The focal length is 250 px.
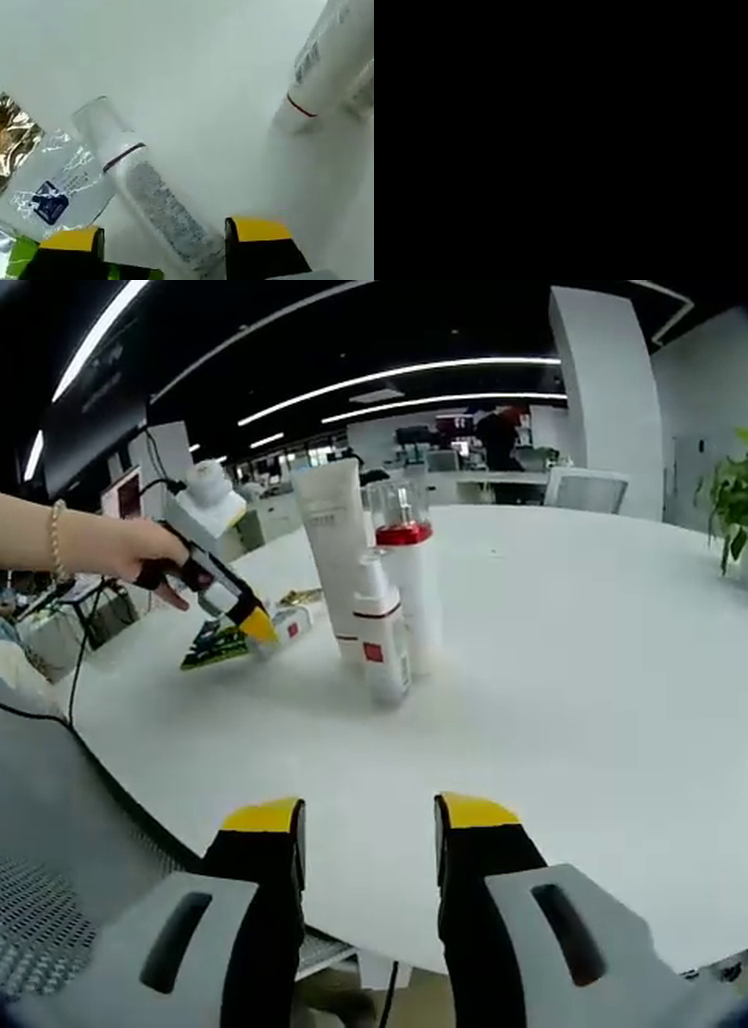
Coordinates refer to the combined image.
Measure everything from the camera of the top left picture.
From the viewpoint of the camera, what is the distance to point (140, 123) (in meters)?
0.17

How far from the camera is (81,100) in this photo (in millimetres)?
172

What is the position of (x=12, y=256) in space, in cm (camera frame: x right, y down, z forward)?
(-10.8, 8.1, 12.2)

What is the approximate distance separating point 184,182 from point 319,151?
103 millimetres

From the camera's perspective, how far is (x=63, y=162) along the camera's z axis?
152 mm

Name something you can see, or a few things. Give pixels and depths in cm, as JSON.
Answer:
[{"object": "round white table", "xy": [169, 11], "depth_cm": 21.5}, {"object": "dark label", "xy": [55, 193], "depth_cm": 14.4}]

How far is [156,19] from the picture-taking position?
0.21 metres

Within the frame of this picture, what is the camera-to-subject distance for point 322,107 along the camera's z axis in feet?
0.44

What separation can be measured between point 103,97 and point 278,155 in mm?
131

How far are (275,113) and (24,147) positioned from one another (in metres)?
0.18

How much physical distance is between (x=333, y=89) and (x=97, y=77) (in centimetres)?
16.2

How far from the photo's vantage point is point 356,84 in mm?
162

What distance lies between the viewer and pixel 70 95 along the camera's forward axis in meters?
0.17

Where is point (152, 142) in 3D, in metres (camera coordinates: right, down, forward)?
(-0.022, 0.002, 0.165)

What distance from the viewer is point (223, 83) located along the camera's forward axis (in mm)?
188

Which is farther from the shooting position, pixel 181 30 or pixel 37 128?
pixel 181 30

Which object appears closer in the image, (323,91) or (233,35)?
(323,91)

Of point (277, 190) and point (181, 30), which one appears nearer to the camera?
point (277, 190)
